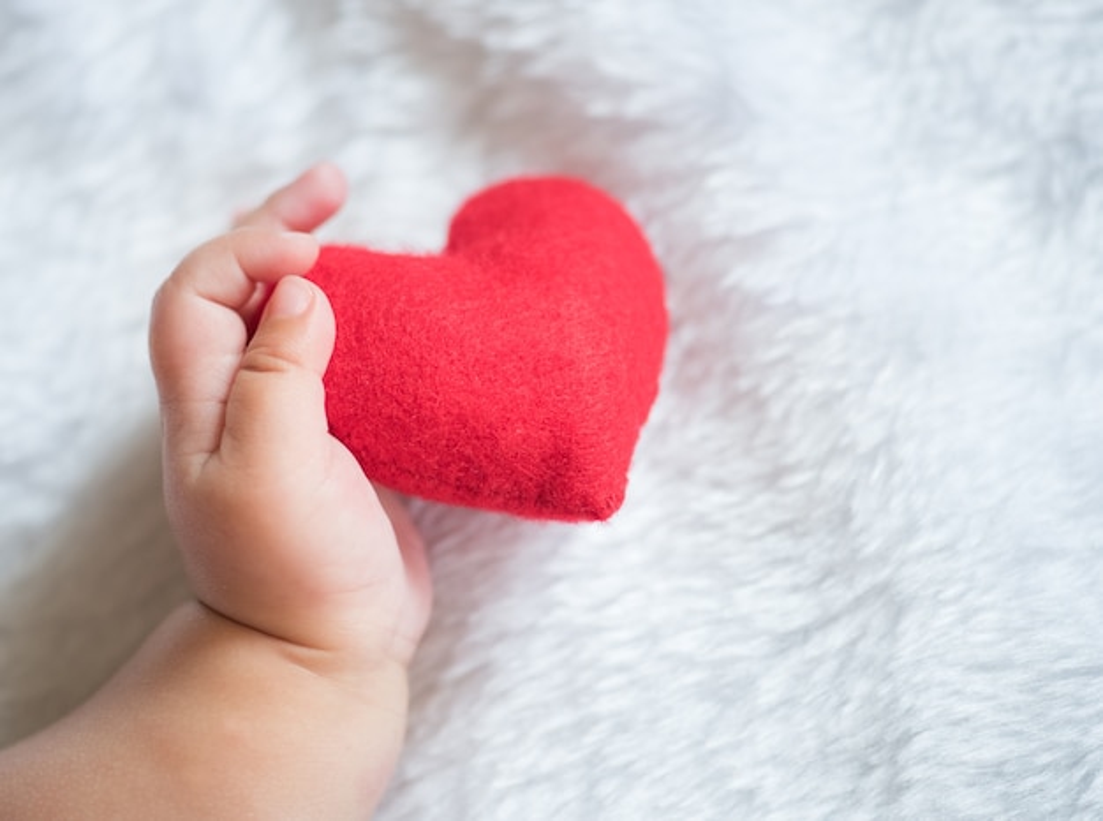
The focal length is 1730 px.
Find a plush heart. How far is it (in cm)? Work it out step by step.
Position in the image: (503, 355)
Opposite edges: (340, 439), (658, 266)
Size in pixels = sqrt((658 - 340)^2 + (439 - 266)^2) = 362 px
True size ≈ 5.6 cm
Distance from the camera = focal length * true size / size in pixels = 1730 * 5.6 / 362 = 26.8 cm
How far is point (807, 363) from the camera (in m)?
0.306
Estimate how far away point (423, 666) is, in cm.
30.1
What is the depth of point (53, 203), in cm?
32.4
